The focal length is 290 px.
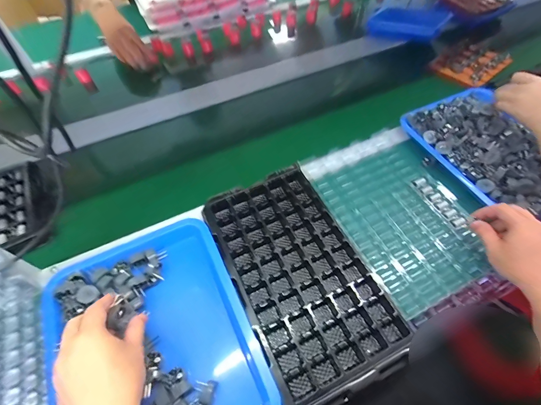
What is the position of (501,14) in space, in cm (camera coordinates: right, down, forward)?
(79.8, -65.4, 99.2)

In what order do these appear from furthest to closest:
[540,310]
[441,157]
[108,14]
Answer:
1. [108,14]
2. [441,157]
3. [540,310]

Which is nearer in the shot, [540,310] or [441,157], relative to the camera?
[540,310]

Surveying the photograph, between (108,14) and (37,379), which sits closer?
(37,379)

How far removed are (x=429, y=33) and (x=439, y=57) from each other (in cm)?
12.4

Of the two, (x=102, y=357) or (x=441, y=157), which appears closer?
(x=102, y=357)

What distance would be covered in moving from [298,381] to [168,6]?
1.079 meters

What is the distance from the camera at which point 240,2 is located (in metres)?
1.009

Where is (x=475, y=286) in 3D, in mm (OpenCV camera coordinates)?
(319, 131, 457)

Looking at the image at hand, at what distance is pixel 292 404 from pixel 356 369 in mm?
94

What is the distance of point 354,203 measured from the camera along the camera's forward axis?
558 millimetres

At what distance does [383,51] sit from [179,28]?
73.8 cm

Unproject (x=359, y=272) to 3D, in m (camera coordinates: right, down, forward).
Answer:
(0.148, 0.115, 0.484)

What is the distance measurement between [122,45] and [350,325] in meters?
0.896

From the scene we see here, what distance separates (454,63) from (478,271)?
632 mm

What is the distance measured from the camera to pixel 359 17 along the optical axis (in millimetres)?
1317

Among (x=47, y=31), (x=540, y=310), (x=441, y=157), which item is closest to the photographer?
(x=540, y=310)

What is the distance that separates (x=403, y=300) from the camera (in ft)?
1.500

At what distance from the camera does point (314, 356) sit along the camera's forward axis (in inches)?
16.29

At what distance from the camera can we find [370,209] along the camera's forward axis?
53.7cm

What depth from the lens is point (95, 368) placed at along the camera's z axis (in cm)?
30.5

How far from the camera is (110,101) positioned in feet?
3.199

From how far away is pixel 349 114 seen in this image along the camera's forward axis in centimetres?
156.4
